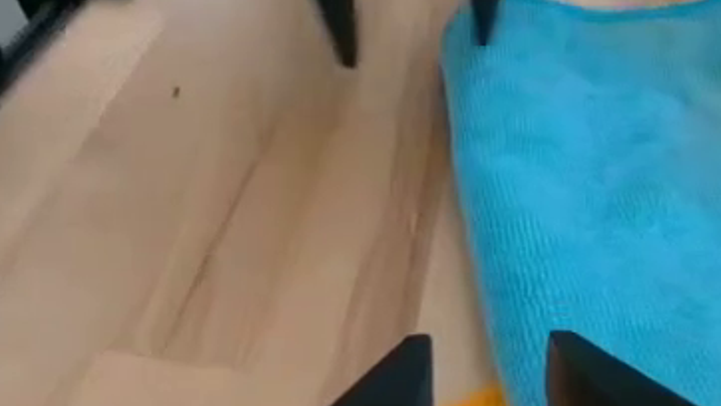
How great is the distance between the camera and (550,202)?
8.56 inches

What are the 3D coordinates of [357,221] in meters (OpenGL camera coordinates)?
(-0.001, -0.007, -0.227)

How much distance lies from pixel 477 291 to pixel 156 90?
6.41 inches

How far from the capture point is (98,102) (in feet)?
0.914

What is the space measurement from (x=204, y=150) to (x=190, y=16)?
0.094m

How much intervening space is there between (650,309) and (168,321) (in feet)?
0.490

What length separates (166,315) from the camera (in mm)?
205

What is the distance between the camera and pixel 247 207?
0.234 m

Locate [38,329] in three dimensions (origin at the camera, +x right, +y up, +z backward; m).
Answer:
(-0.098, -0.039, -0.204)

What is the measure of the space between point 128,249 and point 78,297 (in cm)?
2.2

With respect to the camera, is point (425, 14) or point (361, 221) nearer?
point (361, 221)

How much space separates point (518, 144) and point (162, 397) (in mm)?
148

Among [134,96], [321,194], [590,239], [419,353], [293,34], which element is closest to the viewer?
[419,353]

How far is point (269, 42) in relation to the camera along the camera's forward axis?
0.303 meters

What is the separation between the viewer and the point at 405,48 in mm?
296

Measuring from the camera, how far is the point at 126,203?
238mm

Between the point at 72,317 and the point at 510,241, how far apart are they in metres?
0.139

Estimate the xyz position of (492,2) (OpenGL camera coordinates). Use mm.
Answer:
(47, 69, -226)

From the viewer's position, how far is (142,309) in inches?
8.16

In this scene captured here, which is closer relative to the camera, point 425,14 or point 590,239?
point 590,239

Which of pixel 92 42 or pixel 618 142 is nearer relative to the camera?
pixel 618 142

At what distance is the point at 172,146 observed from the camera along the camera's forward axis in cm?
25.8

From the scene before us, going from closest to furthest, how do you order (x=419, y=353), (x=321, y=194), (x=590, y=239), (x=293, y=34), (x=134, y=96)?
(x=419, y=353)
(x=590, y=239)
(x=321, y=194)
(x=134, y=96)
(x=293, y=34)
